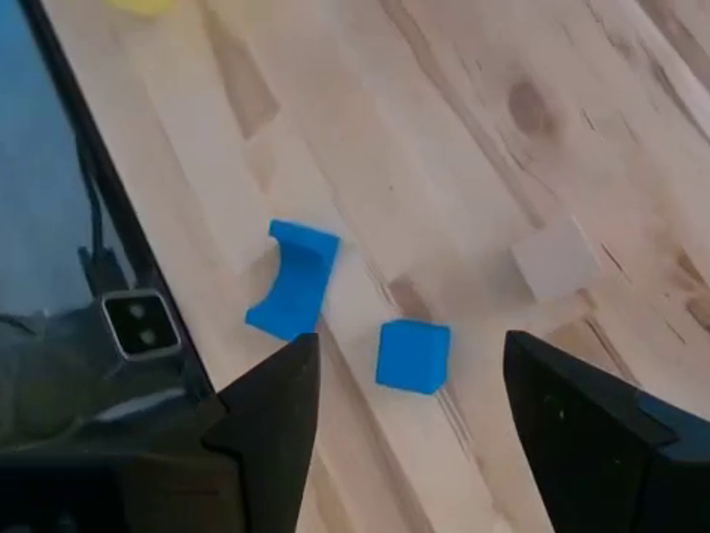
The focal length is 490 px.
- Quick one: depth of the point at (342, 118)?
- 28.5 cm.
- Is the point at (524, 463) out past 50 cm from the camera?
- No.
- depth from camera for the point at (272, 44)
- 30.6 cm.
